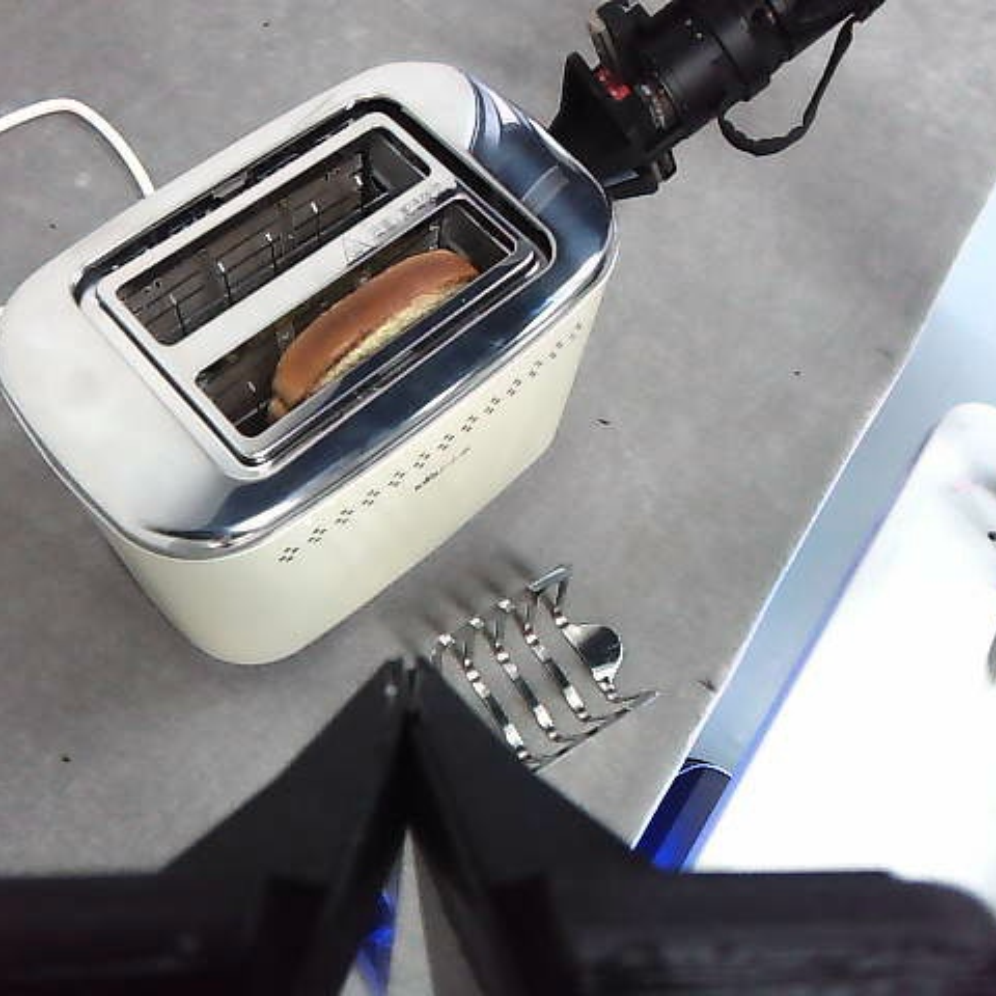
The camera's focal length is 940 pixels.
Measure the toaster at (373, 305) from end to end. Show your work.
True span ≈ 24.6 cm
Opposite edges: (94, 517), (569, 158)
Span in pixels = √((569 − 94)² + (517 − 158)²) = 595 px
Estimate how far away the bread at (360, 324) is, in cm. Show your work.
True span ≈ 2.3 cm
Opposite edges: (342, 298), (376, 347)
Span in pixels = √((376 − 342)² + (347 − 298)²) = 60 px
Depth = focal length × true span ÷ span in pixels = 940 × 2.3 ÷ 60 = 36.0 cm
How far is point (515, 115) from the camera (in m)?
0.417
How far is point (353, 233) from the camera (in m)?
0.390
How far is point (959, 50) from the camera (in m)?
0.692
